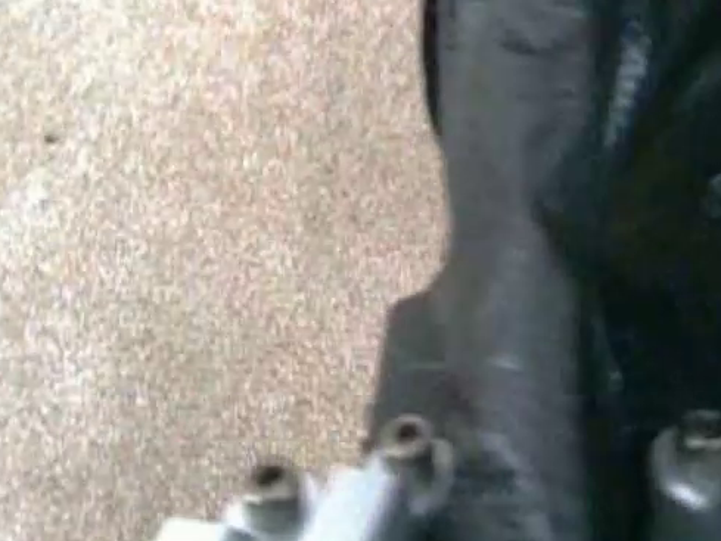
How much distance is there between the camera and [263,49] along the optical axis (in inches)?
15.10

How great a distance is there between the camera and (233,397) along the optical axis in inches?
13.49

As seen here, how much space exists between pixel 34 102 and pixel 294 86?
123mm

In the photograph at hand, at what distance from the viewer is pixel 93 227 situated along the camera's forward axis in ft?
1.170

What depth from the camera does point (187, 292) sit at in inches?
13.86

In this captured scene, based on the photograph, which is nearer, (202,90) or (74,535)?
(74,535)

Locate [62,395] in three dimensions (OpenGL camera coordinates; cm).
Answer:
(-12.8, -4.1, -33.8)

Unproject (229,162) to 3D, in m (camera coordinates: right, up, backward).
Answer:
(-0.063, 0.040, -0.368)

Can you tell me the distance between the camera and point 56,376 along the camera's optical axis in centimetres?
34.0

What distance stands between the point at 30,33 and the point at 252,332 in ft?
0.522

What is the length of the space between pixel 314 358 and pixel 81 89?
0.501ft

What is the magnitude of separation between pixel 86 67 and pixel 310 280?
0.138 metres

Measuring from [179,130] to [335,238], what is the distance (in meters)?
0.087

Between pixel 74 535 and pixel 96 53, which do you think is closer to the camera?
pixel 74 535

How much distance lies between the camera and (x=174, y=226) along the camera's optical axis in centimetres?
35.9

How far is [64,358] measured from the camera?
0.342 meters

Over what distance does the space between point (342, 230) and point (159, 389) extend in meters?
0.100

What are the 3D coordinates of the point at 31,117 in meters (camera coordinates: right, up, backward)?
(-0.155, 0.056, -0.367)

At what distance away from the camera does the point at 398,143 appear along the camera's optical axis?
0.376 meters

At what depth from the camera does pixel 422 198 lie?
370mm
